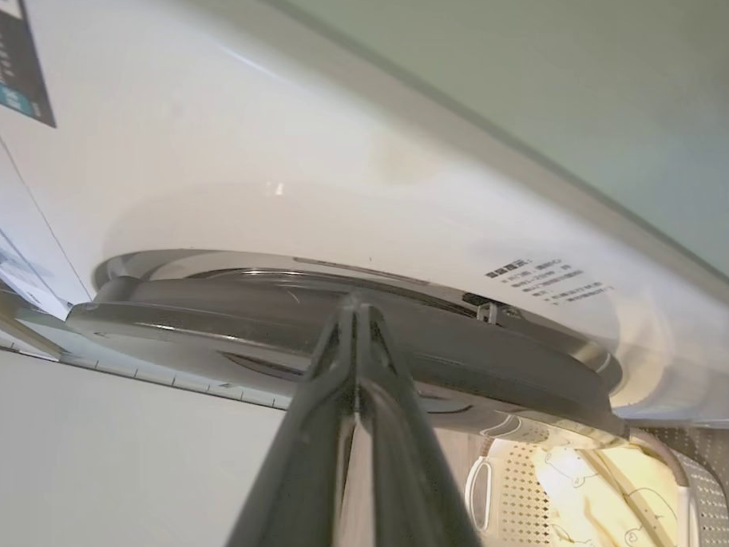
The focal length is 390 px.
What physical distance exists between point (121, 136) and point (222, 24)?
59mm

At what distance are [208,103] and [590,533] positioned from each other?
0.580m

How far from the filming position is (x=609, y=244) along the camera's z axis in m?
0.116

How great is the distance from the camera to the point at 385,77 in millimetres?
81

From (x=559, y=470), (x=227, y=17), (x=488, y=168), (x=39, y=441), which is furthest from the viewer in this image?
(x=39, y=441)

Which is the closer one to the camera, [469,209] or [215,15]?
[215,15]

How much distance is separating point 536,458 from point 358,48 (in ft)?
1.942

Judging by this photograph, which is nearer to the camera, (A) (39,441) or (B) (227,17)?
(B) (227,17)

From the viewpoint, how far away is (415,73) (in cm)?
8.0

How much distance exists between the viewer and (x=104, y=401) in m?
0.809

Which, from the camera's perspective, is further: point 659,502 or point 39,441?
point 39,441

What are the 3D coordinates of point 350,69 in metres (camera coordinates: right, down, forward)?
(-0.003, -0.043, 0.081)

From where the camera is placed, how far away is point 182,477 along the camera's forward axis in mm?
840

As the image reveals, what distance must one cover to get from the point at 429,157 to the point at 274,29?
0.146ft

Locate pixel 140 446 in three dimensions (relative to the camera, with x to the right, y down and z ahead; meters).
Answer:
(-0.478, 0.370, 0.820)

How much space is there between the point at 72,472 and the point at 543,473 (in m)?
0.850

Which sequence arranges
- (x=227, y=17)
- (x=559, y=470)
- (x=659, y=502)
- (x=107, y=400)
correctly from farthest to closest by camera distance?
(x=107, y=400) > (x=559, y=470) > (x=659, y=502) > (x=227, y=17)

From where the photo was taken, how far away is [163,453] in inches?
33.03

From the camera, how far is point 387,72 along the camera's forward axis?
0.080 m

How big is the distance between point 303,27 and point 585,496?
1.920ft

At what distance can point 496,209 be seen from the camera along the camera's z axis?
10.8cm

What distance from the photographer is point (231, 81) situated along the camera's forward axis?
0.287 ft

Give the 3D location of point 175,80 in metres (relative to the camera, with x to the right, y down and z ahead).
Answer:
(-0.045, -0.046, 0.091)
